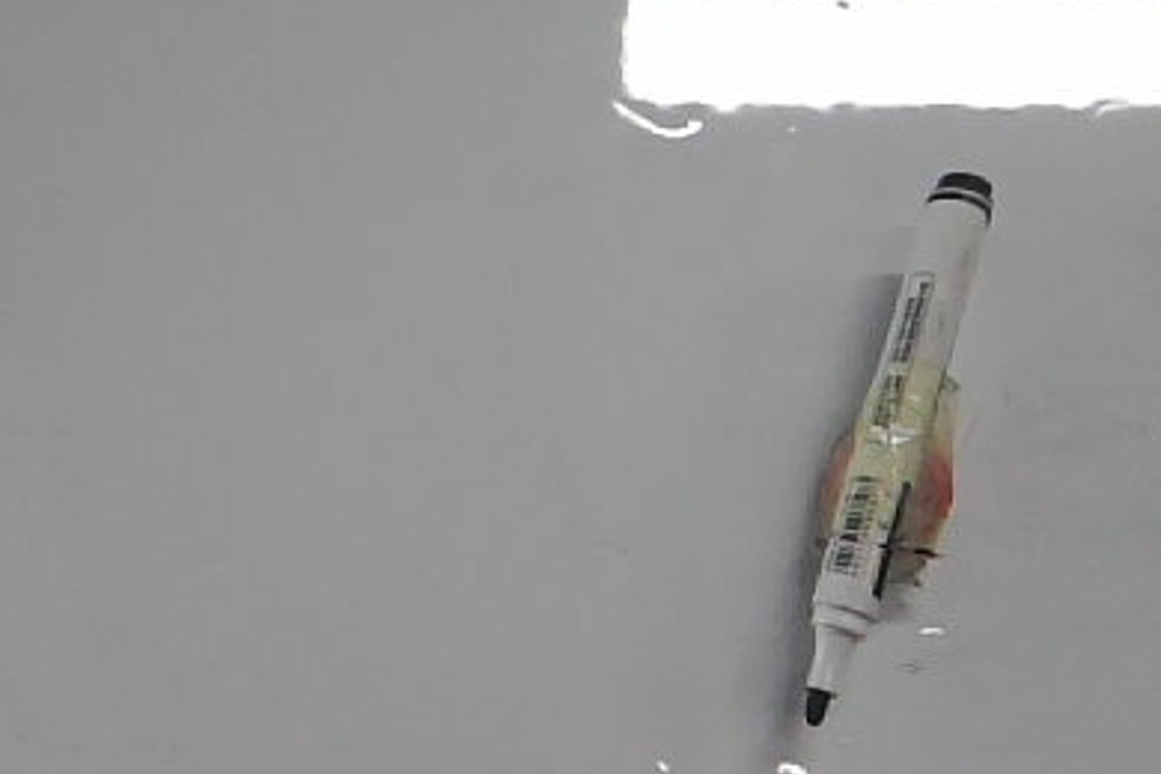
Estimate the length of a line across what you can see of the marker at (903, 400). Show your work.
Physical size ≈ 13.5 cm
Edges: (808, 720), (970, 176)
Size in the image = √((970 − 808)² + (720 − 176)²) = 568 px
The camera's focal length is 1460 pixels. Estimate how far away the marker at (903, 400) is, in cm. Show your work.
Distance = focal length × physical size ÷ size in the image = 1460 × 13.5 ÷ 568 = 34.7 cm
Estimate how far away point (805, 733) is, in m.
0.346
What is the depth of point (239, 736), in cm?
34.1
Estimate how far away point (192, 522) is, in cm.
35.6
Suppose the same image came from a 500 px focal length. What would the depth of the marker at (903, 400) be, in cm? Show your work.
Distance = focal length × physical size ÷ size in the image = 500 × 13.5 ÷ 568 = 11.9 cm
